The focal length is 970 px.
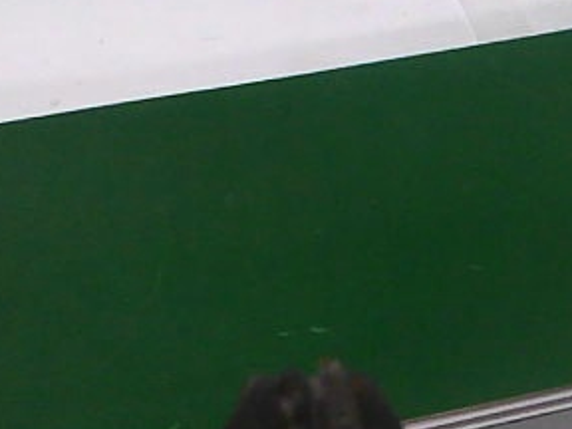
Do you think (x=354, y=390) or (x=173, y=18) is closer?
(x=354, y=390)

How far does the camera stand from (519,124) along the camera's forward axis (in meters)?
0.38

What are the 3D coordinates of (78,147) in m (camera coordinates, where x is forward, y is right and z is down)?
(0.366, -0.078, -0.025)

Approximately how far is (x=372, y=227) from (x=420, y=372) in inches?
2.28

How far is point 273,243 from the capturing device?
1.144ft

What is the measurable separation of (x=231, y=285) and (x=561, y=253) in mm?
120

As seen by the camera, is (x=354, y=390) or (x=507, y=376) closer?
(x=354, y=390)

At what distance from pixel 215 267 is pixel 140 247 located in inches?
1.10

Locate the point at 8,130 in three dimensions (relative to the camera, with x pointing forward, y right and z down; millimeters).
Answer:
(369, -104, -32)

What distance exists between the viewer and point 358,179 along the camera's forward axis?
36.5 centimetres

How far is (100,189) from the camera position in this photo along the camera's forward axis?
357 millimetres

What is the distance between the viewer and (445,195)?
0.36m

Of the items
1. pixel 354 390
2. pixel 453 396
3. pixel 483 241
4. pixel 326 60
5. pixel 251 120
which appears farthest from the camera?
pixel 326 60

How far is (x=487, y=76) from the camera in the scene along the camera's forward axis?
0.39m

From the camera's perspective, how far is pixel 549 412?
13.15 inches

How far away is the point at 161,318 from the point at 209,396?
32 millimetres

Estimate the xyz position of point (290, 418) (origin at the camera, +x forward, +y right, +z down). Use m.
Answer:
(0.103, 0.001, 0.022)

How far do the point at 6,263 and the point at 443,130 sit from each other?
17.0 centimetres

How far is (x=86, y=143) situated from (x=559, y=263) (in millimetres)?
180

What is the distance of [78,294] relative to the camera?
0.34 meters

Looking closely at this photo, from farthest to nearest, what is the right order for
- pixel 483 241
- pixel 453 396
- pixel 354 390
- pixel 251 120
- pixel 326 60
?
pixel 326 60, pixel 251 120, pixel 483 241, pixel 453 396, pixel 354 390

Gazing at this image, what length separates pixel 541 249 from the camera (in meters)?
0.35

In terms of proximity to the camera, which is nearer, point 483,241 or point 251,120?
point 483,241
